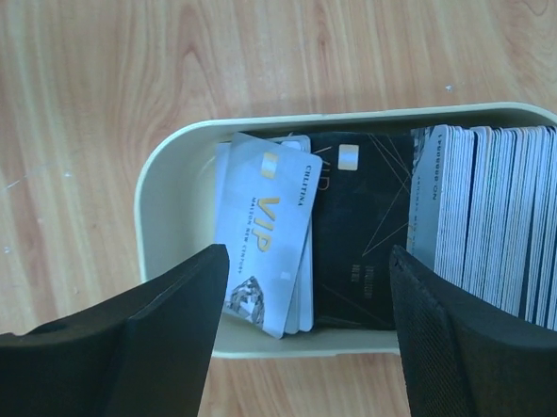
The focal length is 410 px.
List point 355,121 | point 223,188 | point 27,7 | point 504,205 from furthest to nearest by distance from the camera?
1. point 27,7
2. point 223,188
3. point 355,121
4. point 504,205

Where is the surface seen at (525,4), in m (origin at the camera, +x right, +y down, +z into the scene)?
(0.119, -0.098, 0.180)

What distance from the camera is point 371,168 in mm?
172

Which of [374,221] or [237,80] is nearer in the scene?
[374,221]

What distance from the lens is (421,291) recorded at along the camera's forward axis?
0.312 ft

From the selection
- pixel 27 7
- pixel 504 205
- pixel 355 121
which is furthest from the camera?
pixel 27 7

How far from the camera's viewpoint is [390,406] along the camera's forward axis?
0.214 meters

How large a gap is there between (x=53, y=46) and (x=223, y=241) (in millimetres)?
138

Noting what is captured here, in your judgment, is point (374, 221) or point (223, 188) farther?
point (223, 188)

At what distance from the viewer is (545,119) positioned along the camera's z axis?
147 millimetres

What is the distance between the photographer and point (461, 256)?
0.144 m

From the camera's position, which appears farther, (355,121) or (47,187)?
(47,187)

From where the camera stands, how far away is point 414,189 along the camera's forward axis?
0.546ft

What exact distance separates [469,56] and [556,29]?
0.043 metres

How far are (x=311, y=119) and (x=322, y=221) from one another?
45 millimetres

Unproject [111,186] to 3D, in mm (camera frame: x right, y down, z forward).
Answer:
(-89, -12, 227)

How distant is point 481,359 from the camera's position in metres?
0.058

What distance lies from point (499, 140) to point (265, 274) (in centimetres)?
11.3

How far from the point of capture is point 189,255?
21.4 cm

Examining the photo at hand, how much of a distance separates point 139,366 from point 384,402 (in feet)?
0.568

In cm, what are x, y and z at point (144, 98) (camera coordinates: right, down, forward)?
(-6.9, -5.8, 21.8)

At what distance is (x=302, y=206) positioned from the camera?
6.82 inches

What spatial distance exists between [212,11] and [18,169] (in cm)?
13.6
